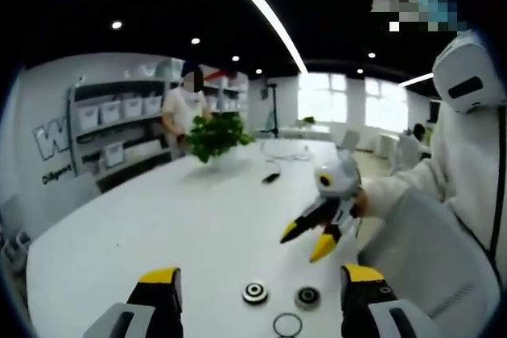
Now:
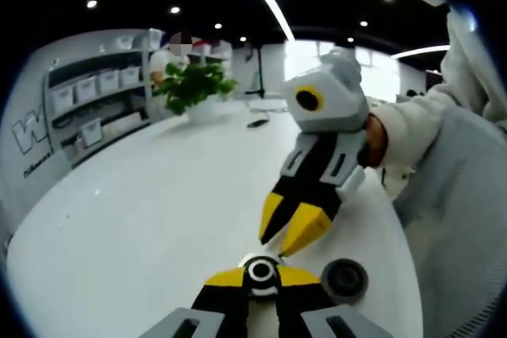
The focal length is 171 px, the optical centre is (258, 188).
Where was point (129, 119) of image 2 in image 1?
[150, 146]
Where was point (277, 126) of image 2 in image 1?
[287, 182]
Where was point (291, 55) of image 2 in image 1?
[304, 89]
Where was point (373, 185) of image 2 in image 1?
[347, 239]
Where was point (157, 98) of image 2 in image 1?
[176, 128]
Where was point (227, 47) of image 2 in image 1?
[244, 80]
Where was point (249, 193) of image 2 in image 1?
[263, 245]
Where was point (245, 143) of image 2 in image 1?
[260, 200]
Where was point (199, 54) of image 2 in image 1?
[217, 86]
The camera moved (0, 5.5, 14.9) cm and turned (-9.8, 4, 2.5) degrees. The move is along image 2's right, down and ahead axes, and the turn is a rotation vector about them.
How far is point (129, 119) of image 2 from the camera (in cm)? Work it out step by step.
In image 1: (150, 146)
Lens distortion: too large to triangulate
Depth ≈ 173.9 cm
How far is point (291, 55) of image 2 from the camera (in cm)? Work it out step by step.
In image 1: (304, 89)
Lens distortion: too large to triangulate
Depth ≈ 382.3 cm
